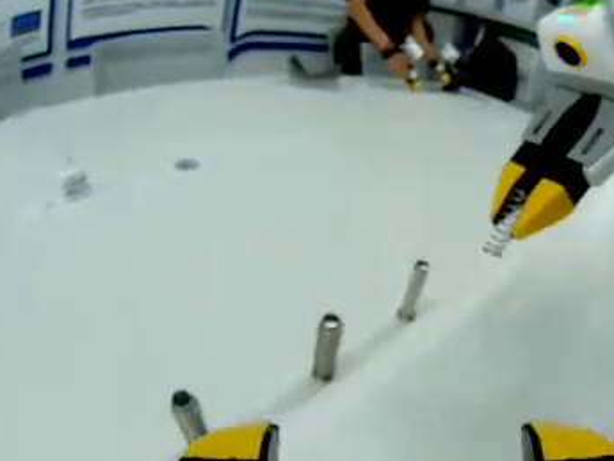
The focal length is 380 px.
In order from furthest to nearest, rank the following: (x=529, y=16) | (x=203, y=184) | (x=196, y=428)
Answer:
(x=529, y=16), (x=203, y=184), (x=196, y=428)

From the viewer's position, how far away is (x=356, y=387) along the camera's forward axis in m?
0.25

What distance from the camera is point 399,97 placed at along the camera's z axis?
1.16 metres

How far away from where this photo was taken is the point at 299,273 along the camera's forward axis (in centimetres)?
35.6

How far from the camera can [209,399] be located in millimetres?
233

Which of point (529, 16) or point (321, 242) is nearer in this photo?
point (321, 242)

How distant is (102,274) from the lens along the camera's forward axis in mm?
323

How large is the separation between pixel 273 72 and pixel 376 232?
2.31 meters

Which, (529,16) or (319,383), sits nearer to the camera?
(319,383)

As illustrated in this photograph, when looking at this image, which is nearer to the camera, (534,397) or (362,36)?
(534,397)

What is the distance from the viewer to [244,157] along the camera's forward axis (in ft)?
1.89

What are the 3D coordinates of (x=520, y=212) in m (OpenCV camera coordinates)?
(0.149, -0.014, 0.235)

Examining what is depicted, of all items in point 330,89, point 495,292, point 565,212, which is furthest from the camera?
point 330,89

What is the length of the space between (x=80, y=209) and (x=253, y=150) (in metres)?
0.29

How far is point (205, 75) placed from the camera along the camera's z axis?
107.4 centimetres

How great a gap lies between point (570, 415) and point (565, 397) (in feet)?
0.06

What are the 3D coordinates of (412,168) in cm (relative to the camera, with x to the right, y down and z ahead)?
(17.5, -10.7, 61.5)

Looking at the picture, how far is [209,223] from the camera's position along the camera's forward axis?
41.2cm

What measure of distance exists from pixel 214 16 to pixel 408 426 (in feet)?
7.67

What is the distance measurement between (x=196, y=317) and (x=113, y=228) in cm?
17.3

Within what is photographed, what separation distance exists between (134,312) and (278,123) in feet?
1.74

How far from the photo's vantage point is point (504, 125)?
1101 millimetres

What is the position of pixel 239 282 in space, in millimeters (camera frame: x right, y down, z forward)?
(-62, 45, 336)
